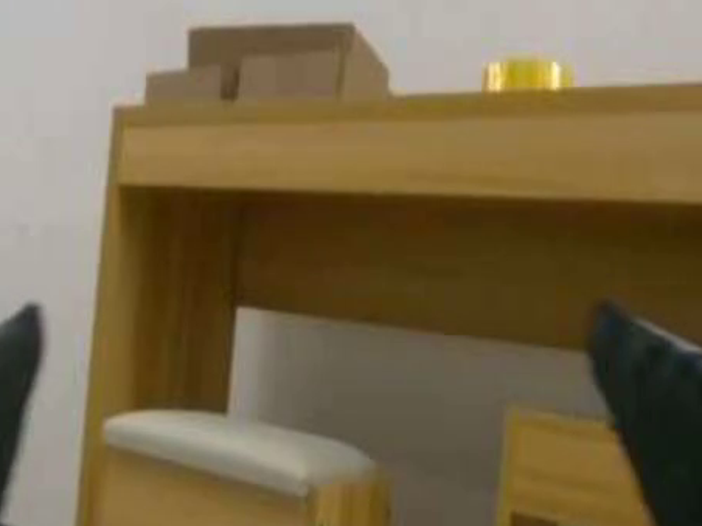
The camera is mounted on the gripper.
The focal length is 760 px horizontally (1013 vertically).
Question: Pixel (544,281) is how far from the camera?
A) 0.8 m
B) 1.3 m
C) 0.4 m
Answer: B) 1.3 m

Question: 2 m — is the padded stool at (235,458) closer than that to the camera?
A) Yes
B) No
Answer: A) Yes

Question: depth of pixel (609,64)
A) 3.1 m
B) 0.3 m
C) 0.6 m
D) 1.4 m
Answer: D) 1.4 m

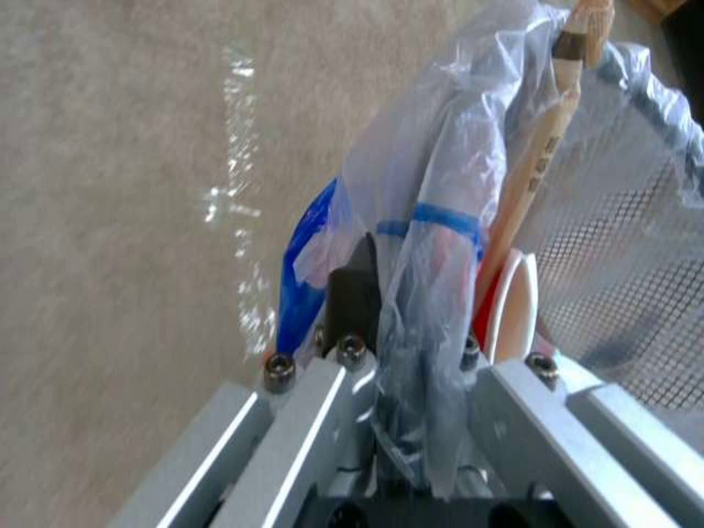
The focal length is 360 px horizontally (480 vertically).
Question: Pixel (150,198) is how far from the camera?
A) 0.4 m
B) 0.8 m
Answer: A) 0.4 m

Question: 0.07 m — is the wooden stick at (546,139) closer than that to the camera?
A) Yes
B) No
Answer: B) No

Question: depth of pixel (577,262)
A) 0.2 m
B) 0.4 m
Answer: A) 0.2 m

